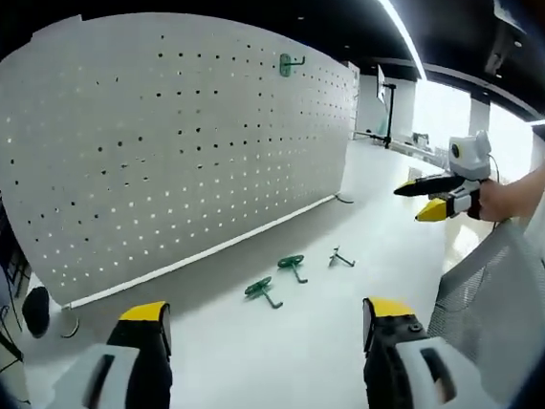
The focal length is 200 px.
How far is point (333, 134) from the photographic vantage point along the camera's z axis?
1.508ft

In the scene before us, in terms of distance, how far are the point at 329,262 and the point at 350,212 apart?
0.218 m

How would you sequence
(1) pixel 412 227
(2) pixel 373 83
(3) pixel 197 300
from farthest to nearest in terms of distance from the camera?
(2) pixel 373 83, (1) pixel 412 227, (3) pixel 197 300

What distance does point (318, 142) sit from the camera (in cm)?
43.1

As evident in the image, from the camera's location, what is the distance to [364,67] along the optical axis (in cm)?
392.5

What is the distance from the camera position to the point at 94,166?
0.524 feet

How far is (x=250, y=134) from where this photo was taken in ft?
0.985

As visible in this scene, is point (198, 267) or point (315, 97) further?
point (315, 97)

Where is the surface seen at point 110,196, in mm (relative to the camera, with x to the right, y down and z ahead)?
(-195, -11, 186)

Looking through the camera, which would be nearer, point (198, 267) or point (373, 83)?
point (198, 267)

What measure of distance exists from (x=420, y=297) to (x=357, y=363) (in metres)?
0.169

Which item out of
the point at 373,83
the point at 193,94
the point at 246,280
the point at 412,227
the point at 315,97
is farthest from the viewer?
the point at 373,83

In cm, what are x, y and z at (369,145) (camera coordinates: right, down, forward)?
(94.5, -57.3, 175.0)

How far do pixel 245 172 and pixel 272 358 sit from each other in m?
0.270

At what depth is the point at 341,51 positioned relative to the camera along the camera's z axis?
3370 mm

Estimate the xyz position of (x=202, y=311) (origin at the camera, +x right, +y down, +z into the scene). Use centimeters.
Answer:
(-9.2, 14.0, 22.8)

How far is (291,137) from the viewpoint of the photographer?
1.194 ft

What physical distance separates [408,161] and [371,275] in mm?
1421

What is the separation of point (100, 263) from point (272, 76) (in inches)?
15.11

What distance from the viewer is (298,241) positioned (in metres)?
0.382

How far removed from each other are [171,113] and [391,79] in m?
5.828

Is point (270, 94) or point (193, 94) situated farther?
point (270, 94)

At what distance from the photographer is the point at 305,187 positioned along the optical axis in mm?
458
